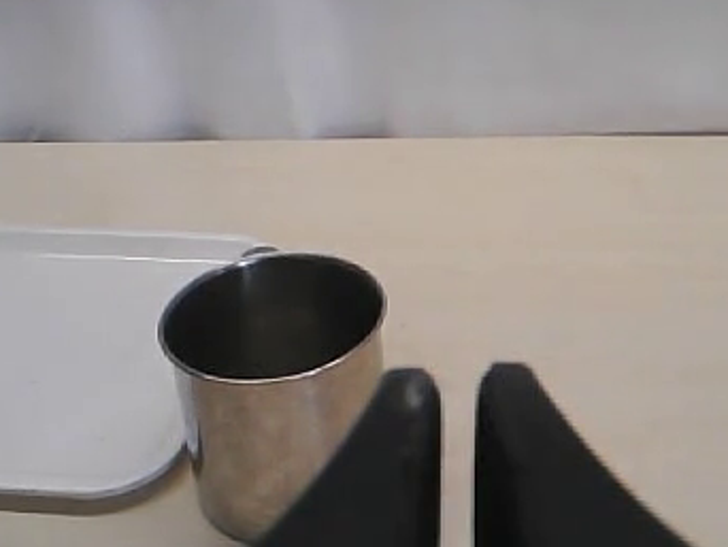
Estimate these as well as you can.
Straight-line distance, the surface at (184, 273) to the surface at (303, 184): 12 centimetres.
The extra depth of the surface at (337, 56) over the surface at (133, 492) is 26 centimetres.
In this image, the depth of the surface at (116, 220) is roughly 63 centimetres.
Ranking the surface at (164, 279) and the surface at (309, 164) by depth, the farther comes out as the surface at (309, 164).
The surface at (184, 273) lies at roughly 57 centimetres from the camera.
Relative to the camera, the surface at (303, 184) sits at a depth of 66 centimetres.
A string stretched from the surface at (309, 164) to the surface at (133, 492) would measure 31 centimetres.
